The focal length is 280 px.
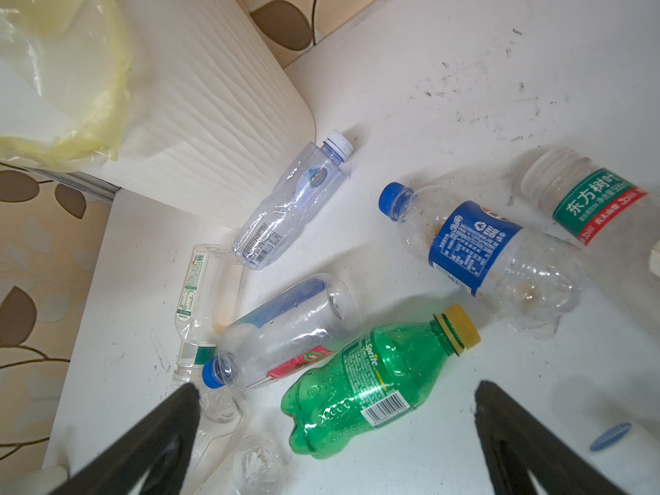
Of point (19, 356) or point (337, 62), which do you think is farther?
point (19, 356)

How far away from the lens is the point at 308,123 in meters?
0.377

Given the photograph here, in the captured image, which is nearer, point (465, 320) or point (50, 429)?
point (465, 320)

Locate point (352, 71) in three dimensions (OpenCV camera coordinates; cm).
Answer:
(3.3, -23.6, 39.5)

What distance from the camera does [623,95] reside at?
0.216 meters

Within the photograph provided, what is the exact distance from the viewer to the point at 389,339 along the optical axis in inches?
8.20

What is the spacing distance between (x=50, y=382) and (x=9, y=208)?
360 mm

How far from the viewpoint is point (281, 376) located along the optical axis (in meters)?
0.262

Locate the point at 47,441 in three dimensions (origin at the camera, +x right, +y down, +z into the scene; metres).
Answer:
(-0.573, 0.366, 0.579)

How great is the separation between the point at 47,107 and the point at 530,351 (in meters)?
0.371

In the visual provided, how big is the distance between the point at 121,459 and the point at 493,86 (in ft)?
1.185

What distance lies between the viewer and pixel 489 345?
0.218 metres

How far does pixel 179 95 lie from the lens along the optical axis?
0.772 feet

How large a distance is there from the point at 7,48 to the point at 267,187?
216 millimetres

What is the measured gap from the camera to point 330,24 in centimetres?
45.6

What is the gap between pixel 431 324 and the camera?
0.214 m

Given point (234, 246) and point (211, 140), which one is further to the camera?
point (234, 246)

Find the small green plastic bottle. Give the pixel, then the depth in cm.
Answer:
(364, 386), 20.1 cm
